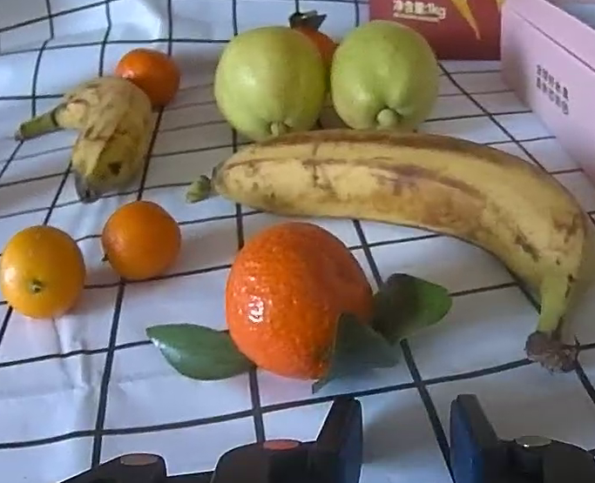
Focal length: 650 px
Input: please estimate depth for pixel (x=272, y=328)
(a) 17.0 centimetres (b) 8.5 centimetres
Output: (a)
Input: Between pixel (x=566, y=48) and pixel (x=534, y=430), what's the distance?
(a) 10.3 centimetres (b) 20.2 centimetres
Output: (b)
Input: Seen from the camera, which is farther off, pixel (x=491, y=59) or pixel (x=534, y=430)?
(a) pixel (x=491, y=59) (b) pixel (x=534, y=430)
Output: (a)
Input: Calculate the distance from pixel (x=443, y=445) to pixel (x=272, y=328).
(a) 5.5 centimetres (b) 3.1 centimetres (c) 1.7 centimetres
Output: (a)
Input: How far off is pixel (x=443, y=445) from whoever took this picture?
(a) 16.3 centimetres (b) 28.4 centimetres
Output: (a)
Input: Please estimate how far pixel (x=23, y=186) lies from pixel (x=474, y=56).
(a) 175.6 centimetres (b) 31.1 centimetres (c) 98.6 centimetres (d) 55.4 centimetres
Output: (b)
